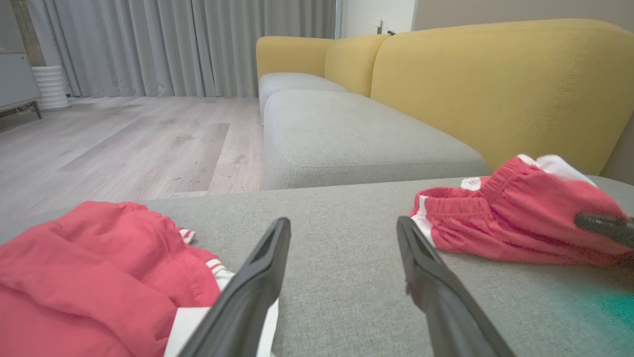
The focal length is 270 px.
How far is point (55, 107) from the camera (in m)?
2.160
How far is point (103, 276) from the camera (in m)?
0.164
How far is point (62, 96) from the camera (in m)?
2.194
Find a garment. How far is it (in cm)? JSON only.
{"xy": [511, 214], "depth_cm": 24.3}
